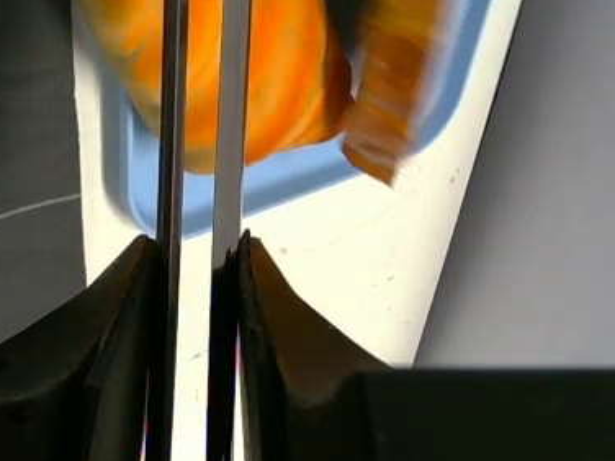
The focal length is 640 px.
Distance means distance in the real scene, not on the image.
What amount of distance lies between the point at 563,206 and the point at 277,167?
0.779 feet

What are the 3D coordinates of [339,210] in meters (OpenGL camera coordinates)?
(0.017, 0.012, -0.376)

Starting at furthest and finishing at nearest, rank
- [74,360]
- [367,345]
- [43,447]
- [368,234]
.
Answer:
[367,345], [368,234], [74,360], [43,447]

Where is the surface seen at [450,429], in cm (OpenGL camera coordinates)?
(0.7, -1.0, -3.4)

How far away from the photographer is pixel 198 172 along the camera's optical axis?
0.227 metres

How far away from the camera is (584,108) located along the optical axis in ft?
1.408

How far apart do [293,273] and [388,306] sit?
133 millimetres

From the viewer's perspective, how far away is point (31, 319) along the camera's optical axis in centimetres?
25.3

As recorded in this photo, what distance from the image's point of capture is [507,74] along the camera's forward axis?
461mm

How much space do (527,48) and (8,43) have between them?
358 mm

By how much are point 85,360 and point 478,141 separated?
0.411 meters

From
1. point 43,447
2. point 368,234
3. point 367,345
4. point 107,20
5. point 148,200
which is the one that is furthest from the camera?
point 367,345

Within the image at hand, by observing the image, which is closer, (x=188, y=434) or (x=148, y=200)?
(x=148, y=200)

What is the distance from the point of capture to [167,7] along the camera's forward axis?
0.176m

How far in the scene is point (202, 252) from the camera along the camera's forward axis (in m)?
0.312

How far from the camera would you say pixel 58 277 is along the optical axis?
252 mm

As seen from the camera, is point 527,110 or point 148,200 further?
point 527,110

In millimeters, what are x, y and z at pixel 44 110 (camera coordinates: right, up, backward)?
(-91, 41, -210)

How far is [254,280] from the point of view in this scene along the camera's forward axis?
0.113 meters

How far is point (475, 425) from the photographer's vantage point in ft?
0.112

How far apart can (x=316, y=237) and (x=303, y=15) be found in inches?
7.19

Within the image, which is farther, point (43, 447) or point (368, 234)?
point (368, 234)

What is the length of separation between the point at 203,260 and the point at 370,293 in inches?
6.84
